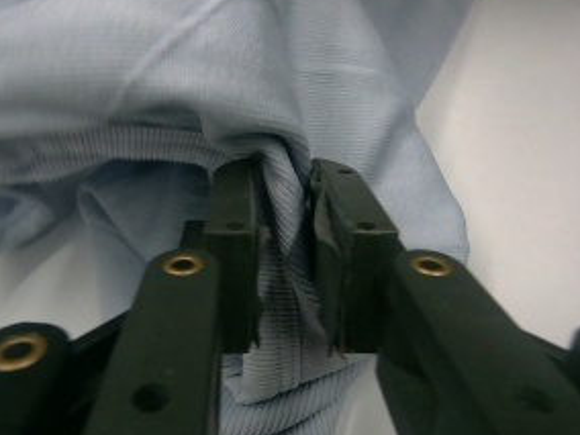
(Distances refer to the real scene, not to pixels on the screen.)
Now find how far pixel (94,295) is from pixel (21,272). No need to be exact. 3 cm
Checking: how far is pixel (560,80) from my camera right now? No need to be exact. 19 cm
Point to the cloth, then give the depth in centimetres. (125,72), 9 cm
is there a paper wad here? No
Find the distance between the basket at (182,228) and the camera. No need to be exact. No basket visible
